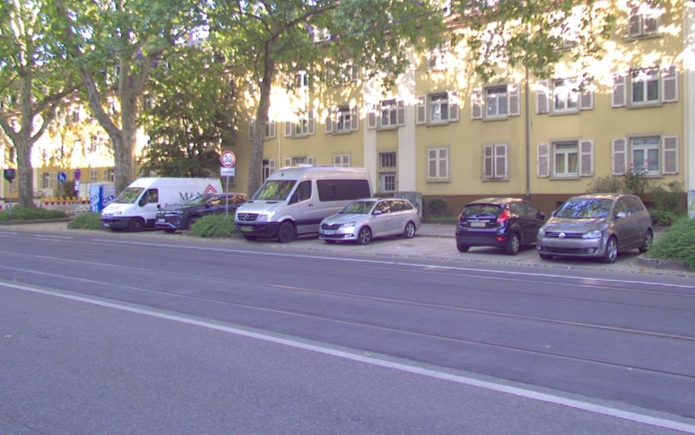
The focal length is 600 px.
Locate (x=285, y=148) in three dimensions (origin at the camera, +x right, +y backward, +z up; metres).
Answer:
(-3.97, -39.17, 4.35)

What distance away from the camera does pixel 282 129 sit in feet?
129

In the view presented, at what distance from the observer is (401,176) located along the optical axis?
33247mm

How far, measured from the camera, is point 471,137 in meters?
30.5

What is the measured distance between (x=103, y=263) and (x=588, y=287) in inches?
394

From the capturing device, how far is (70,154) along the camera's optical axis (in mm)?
56454

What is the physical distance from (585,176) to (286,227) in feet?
47.6

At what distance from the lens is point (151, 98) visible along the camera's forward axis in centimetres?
4949

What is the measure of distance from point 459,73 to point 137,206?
55.3 feet

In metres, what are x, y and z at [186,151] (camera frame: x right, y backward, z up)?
(-10.99, -41.59, 4.38)

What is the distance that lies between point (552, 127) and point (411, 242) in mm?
11390

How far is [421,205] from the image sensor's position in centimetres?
2795

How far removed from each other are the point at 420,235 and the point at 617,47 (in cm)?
1255

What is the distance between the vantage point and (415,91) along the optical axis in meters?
32.6

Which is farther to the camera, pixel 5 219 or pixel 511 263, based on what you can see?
pixel 5 219

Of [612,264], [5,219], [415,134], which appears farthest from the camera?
[5,219]

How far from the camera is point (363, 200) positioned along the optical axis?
817 inches

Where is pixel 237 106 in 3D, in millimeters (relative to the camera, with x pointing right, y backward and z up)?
(-7695, -42144, 7554)

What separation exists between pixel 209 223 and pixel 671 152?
1888 cm

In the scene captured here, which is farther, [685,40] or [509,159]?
[509,159]

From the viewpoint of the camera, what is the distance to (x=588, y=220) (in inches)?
556

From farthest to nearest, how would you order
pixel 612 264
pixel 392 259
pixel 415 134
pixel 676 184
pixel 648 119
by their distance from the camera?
pixel 415 134 > pixel 648 119 > pixel 676 184 > pixel 392 259 > pixel 612 264

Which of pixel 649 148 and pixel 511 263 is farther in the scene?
pixel 649 148
